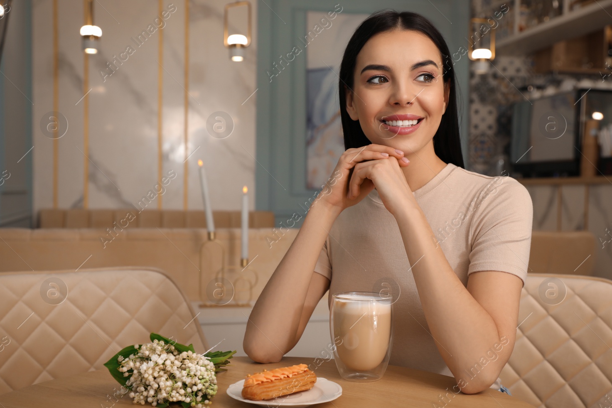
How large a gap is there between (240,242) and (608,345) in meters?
1.33

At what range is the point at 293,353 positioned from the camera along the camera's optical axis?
6.47ft

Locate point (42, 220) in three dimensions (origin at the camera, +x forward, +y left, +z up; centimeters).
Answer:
(433, 223, -14)

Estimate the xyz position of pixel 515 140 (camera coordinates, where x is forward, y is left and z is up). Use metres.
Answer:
(5.19, -2.11, 0.64)

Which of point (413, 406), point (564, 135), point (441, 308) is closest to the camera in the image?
point (413, 406)

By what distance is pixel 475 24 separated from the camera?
17.2ft

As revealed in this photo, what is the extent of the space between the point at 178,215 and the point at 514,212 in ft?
12.4

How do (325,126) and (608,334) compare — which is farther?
(325,126)

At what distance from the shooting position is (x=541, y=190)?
4.47 meters

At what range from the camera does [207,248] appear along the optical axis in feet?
6.67

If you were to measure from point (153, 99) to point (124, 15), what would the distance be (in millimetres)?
753

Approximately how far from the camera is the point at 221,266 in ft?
6.68

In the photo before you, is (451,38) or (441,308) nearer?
(441,308)

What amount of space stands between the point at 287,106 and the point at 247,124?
43 cm

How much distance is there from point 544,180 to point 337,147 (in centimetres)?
186

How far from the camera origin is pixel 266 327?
3.62ft

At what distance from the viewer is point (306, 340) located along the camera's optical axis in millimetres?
1884

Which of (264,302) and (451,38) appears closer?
(264,302)

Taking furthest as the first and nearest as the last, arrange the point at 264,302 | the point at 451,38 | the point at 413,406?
the point at 451,38
the point at 264,302
the point at 413,406

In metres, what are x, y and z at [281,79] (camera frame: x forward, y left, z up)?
(4.88, 0.23, 1.18)

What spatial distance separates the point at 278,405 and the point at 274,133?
168 inches

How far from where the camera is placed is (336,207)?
47.4 inches

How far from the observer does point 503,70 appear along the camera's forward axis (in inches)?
212
